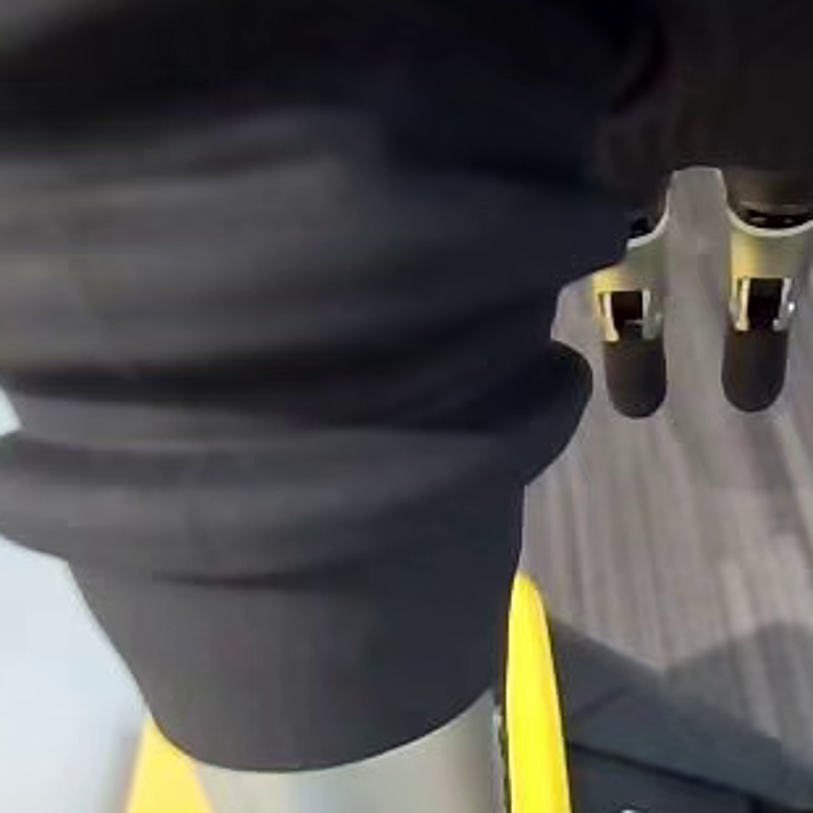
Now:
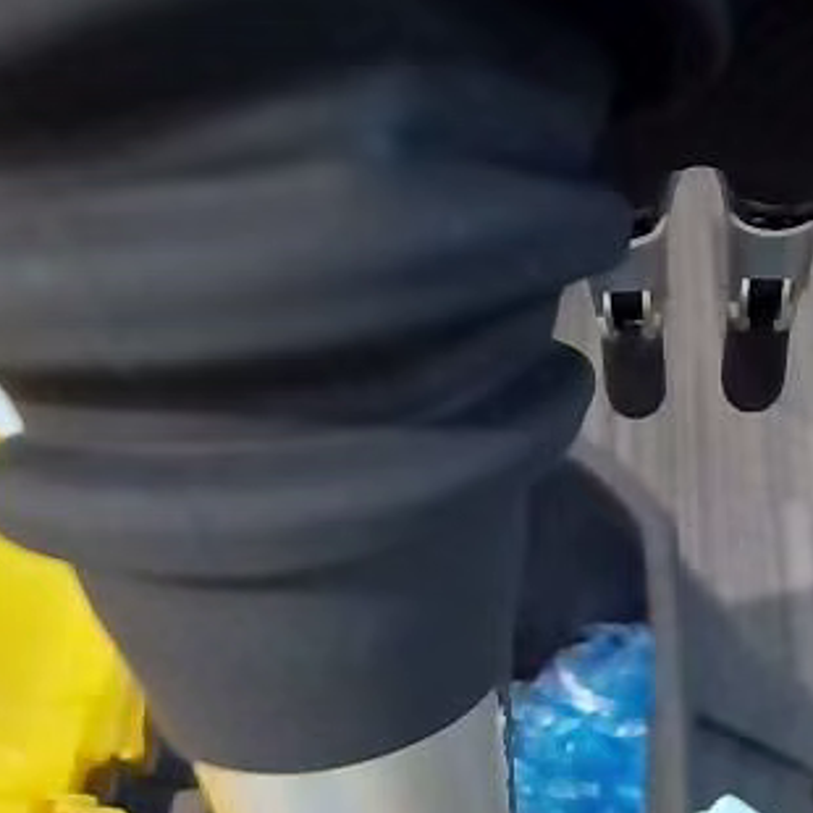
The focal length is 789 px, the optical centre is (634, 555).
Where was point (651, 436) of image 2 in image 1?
[604, 528]
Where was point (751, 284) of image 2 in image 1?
on the gripper
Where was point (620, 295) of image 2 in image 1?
on the gripper
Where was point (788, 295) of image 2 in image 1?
on the gripper
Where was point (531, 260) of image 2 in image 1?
on the gripper
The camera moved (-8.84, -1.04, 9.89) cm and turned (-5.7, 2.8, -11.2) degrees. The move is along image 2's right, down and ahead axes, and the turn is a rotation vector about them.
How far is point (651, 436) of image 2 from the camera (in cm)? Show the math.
In image 1: (604, 528)
Lens distortion: small
With the camera's turn undone = (604, 528) rotated by (5.7, -2.8, 11.2) degrees = (579, 440)
Disparity in x = 579 - 651 = -72 px
Pixels from centre = 579 - 634 = -55 px
Depth = (focal length * move right - pixels from centre * move ahead) / disparity = (789 * (-8.84) - (-55) * 9.89) / (-72) = (-6974.76 - (-543.95)) / (-72) = -6430.81 / (-72) = 89.3 cm
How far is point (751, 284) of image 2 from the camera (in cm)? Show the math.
In image 1: it moves with the camera, so can't triangulate
Depth ≈ 16.1 cm
